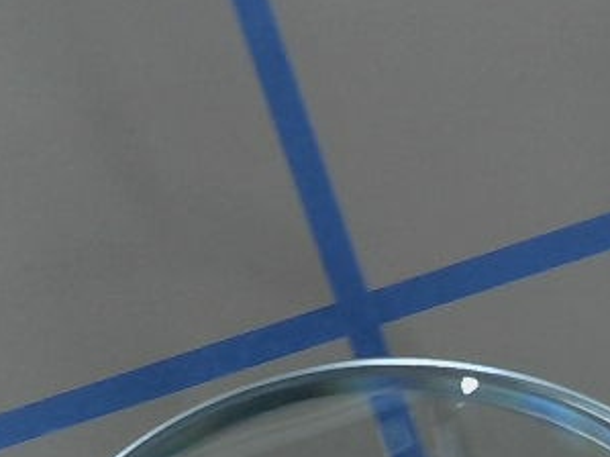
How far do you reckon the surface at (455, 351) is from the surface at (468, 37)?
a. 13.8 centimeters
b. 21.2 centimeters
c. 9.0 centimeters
c
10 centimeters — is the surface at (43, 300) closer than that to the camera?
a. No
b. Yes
a
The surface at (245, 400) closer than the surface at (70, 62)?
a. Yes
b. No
a
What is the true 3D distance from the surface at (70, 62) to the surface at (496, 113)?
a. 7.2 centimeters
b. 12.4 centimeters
b
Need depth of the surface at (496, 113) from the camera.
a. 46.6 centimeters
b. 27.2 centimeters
b
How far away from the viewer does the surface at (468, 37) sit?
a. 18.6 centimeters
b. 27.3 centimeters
b
